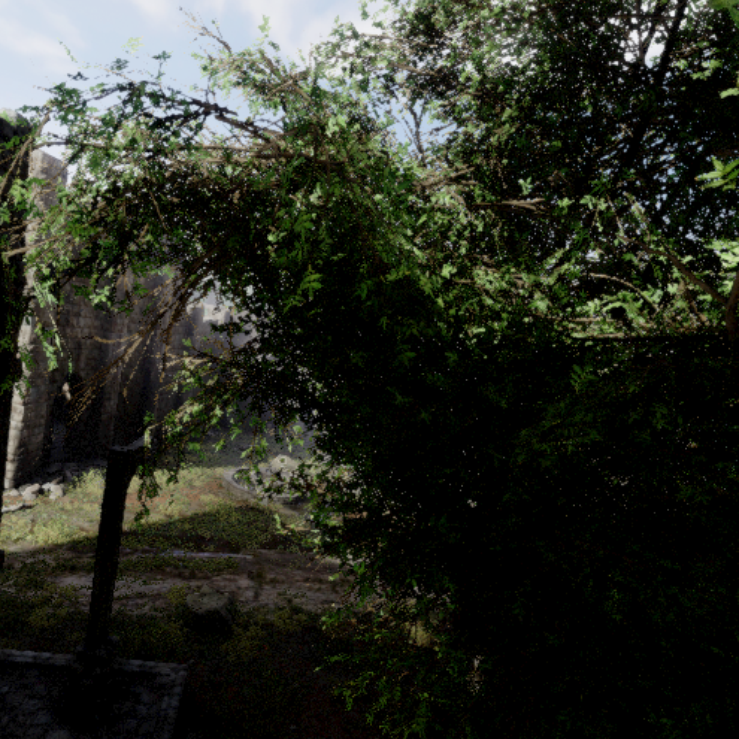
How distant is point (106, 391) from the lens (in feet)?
72.3

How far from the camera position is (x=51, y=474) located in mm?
18201

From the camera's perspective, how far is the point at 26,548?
1317cm

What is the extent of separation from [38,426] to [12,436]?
101 centimetres

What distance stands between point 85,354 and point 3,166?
17.3 m

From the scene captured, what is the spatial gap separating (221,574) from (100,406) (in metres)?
12.3

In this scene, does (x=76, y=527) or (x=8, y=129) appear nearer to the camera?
(x=8, y=129)

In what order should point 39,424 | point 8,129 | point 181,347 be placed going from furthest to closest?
1. point 181,347
2. point 39,424
3. point 8,129

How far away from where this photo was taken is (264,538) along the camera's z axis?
17.0 metres

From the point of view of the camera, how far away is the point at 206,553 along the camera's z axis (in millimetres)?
15044

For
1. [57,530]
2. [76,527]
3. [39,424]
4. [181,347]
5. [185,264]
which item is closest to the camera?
[185,264]

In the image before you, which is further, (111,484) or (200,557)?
(200,557)

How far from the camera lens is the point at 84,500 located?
56.1ft

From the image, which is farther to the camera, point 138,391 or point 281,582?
point 138,391

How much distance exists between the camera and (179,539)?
15.6 m

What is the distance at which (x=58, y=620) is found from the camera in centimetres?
1053

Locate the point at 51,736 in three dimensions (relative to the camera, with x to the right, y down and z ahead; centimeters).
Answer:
(-522, 602, 690)

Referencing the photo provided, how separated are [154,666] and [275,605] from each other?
451 cm

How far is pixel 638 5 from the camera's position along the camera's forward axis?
12.5 ft

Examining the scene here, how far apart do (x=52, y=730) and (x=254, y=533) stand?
10339 millimetres

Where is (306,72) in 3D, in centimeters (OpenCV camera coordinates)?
(-77, -345, 591)

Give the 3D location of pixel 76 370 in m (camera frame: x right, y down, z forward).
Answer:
(-12.94, 0.10, 20.11)

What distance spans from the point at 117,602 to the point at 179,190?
12.8 m
